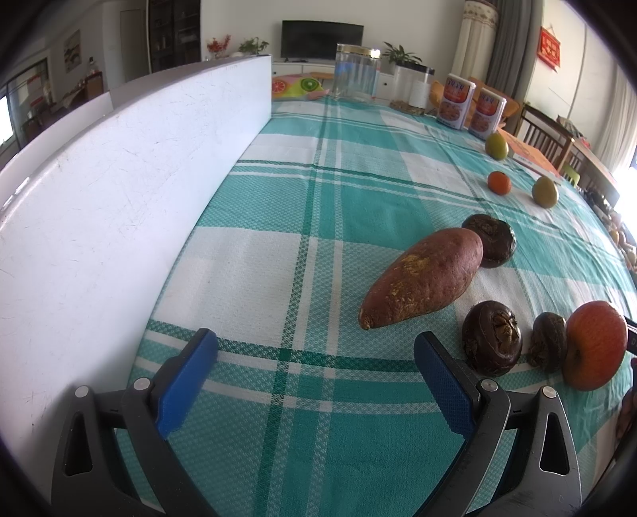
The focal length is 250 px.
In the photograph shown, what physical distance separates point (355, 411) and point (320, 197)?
0.155 m

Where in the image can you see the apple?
(593, 344)

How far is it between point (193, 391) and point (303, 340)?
0.194 feet

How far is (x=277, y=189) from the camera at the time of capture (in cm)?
19.7

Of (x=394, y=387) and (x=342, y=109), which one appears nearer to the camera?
(x=394, y=387)

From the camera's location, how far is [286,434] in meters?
0.089

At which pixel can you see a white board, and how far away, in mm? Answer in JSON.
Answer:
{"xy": [120, 191], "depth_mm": 79}

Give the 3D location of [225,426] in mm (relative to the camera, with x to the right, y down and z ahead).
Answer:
(-40, 73, 88)

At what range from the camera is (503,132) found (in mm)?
411

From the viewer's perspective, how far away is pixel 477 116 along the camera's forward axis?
38.7cm

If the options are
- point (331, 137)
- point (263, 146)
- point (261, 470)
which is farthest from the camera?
point (331, 137)

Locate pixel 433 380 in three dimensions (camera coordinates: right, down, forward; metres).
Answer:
(0.049, 0.049, 0.085)

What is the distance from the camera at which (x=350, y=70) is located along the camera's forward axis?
1.209 feet

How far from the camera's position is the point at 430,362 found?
0.091 meters

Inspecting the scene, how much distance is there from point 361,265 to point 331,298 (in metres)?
0.032

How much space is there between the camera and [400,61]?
356mm

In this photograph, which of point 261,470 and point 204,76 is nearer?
point 261,470

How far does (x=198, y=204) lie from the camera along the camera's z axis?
163 mm

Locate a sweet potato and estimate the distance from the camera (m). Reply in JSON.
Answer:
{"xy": [424, 278], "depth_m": 0.111}

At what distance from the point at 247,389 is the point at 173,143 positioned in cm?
13.7
